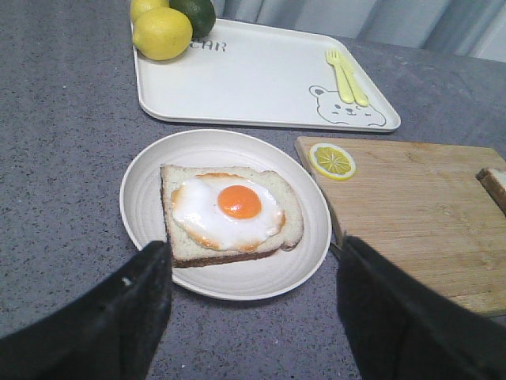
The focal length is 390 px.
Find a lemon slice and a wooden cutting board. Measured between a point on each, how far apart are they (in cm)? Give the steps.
Lemon slice: at (329, 158), depth: about 45.5 cm
Wooden cutting board: at (415, 201), depth: about 44.6 cm
Offset across the image: about 10.8 cm
Depth offset = 45.5 - 44.6 = 0.9 cm
Total distance = sqrt(offset across the image^2 + depth offset^2) = sqrt(10.8^2 + 0.9^2) = 10.8 cm
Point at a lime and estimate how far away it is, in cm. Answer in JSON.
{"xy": [201, 13], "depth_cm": 54.3}
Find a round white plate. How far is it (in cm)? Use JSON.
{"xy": [266, 277], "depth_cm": 33.3}
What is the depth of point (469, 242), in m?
0.422
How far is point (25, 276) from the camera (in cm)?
28.6
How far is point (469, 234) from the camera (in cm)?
43.1
